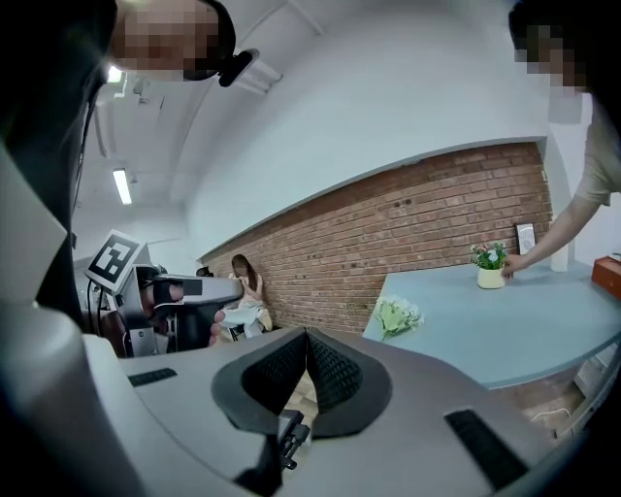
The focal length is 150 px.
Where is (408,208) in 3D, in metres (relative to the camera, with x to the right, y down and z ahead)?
(0.632, -0.286, 0.796)

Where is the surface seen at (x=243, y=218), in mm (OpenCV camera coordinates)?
(-754, -400, 1581)

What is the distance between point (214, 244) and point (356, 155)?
2.398 metres

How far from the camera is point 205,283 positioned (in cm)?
14.4

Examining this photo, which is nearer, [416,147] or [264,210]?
[416,147]

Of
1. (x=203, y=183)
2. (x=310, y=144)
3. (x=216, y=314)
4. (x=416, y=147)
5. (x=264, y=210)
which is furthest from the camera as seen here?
(x=203, y=183)

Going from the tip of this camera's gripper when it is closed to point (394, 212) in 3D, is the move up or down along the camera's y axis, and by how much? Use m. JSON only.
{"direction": "up", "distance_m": 0.322}

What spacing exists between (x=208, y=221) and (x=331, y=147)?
236.1 cm

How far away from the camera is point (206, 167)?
2027mm

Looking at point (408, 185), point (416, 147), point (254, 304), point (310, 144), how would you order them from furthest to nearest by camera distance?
point (254, 304) → point (310, 144) → point (408, 185) → point (416, 147)

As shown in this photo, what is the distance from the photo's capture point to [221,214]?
1.883 m

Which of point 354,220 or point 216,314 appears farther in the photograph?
point 354,220

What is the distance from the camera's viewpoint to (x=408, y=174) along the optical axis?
29.53 inches

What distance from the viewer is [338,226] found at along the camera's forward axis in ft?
3.614

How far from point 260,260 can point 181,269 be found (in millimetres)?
3060

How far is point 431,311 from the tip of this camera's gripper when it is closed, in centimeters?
57.7

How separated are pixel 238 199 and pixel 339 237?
126.2 centimetres

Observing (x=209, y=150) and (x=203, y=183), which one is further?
(x=203, y=183)

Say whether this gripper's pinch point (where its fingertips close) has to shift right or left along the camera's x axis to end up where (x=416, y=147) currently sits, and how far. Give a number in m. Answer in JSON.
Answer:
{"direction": "right", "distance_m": 0.594}

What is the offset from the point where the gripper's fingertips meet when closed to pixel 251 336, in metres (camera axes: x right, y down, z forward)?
(-0.501, 0.688, 1.057)

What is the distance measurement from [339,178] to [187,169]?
3024mm

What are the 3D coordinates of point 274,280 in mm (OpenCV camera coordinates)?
(-402, 309, 1667)

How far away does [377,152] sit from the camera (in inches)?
28.01

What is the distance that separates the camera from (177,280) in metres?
0.127

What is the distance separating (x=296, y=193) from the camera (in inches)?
43.13

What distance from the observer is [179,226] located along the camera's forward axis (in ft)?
10.312

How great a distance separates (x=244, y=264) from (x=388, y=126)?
182.3 cm
